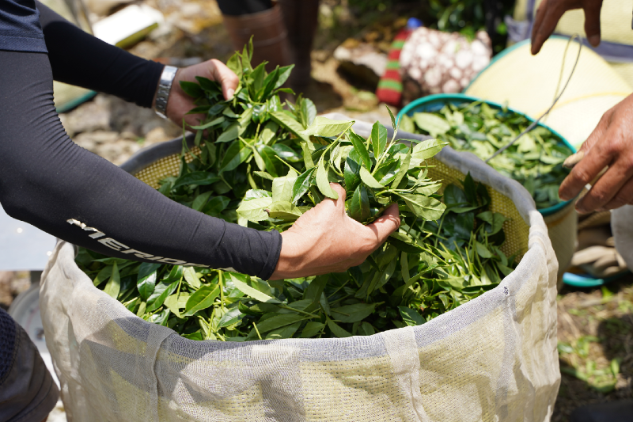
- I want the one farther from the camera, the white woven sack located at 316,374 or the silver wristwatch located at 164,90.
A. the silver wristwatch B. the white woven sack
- A.
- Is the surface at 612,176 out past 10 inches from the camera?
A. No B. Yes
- B.
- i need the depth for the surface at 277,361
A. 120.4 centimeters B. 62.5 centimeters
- B.
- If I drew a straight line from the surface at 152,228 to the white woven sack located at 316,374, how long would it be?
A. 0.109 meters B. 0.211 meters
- B.
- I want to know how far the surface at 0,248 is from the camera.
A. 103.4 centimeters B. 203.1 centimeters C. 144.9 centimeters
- A.
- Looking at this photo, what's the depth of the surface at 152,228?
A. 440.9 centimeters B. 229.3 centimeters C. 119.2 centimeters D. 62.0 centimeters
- D.
